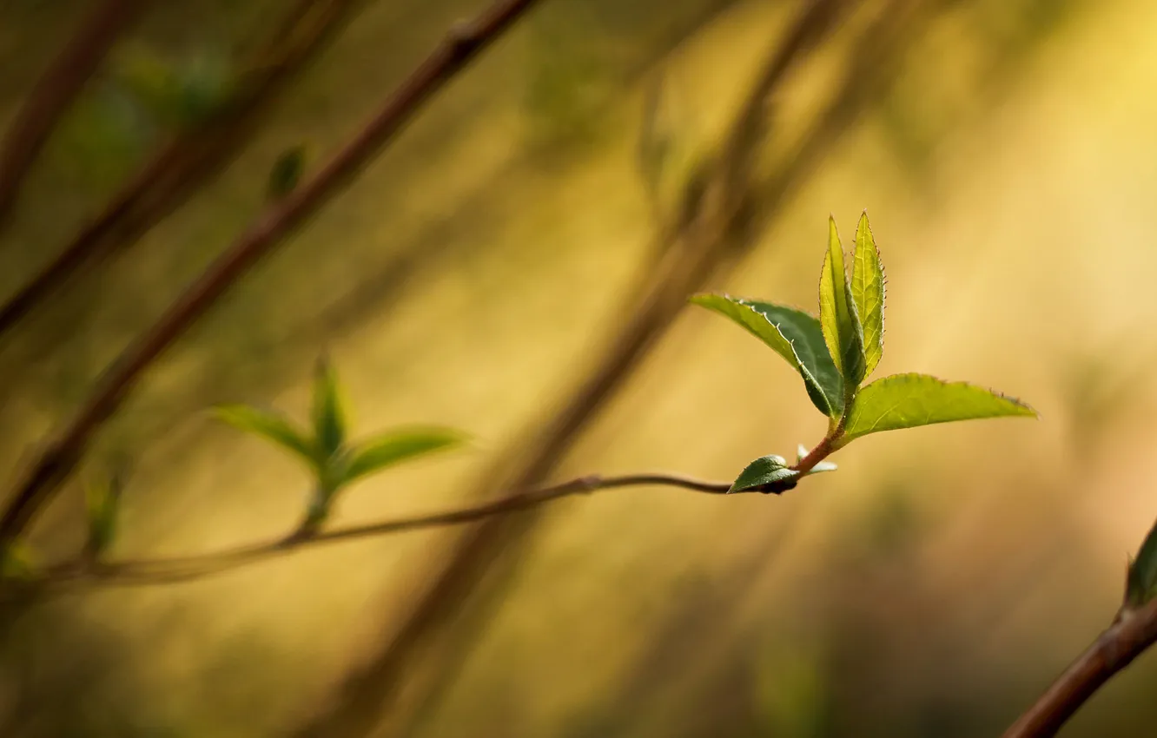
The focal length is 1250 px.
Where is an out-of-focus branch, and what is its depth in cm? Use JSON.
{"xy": [330, 537], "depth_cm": 16.7}
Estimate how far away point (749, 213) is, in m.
0.24
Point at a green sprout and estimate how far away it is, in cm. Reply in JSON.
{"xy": [849, 365], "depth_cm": 12.5}
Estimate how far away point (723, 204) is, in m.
0.24
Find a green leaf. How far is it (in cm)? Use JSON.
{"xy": [922, 404], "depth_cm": 12.3}
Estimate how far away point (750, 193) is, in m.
0.24
